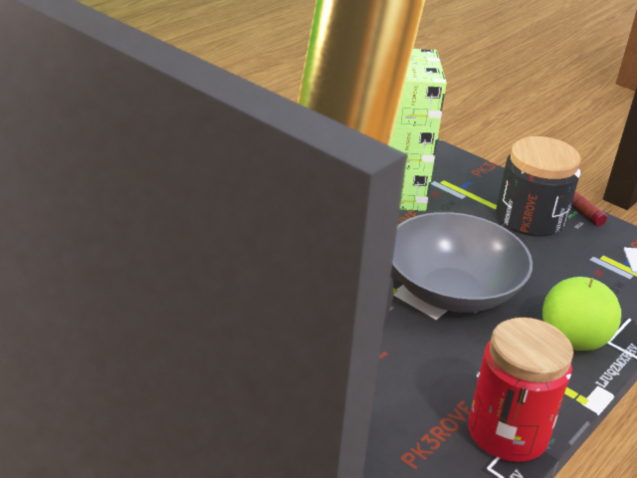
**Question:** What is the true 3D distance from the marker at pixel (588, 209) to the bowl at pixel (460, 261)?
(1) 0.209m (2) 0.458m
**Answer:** (1) 0.209m

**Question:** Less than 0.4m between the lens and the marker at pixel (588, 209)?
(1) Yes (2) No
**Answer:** (2) No

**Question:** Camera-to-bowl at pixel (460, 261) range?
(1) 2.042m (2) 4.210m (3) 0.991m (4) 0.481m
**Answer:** (3) 0.991m

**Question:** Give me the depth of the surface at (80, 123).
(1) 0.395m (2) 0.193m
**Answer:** (1) 0.395m

